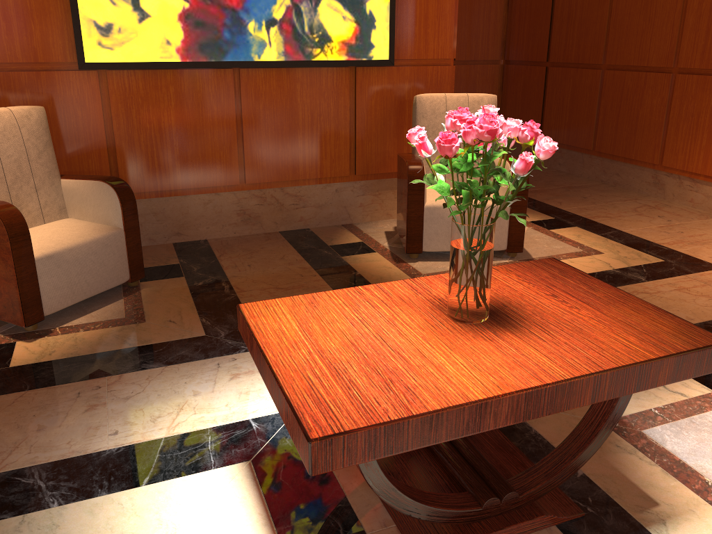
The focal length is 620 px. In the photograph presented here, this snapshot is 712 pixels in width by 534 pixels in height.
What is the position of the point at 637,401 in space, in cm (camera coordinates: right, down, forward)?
(106, 60, 232)

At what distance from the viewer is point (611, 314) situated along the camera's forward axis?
178 centimetres

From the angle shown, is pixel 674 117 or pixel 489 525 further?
pixel 674 117

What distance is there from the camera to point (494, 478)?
1.74 meters

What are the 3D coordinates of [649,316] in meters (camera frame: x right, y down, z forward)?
(0.85, 0.21, 1.77)

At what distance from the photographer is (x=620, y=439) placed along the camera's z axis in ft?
6.88

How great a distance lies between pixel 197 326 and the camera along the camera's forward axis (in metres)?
2.92

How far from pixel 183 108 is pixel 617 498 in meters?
3.20

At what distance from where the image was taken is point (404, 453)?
6.40ft

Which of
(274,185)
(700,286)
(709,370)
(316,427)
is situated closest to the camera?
(316,427)

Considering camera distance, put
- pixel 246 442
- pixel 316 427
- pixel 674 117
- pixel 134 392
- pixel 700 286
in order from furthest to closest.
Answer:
pixel 674 117 → pixel 700 286 → pixel 134 392 → pixel 246 442 → pixel 316 427

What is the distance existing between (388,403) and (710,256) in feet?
11.0

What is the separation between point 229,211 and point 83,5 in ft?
4.93

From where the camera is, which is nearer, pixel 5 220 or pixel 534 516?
pixel 534 516

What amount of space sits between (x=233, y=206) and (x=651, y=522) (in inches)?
125

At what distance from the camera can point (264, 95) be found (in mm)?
4039

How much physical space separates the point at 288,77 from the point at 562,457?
304cm

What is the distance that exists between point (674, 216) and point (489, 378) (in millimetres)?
4012

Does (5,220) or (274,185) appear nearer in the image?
(5,220)

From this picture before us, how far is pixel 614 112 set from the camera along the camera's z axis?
5.65 meters

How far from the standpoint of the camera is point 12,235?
2684 mm

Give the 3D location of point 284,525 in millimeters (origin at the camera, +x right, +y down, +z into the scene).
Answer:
(-201, 789, 1719)

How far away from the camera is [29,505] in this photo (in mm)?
1790
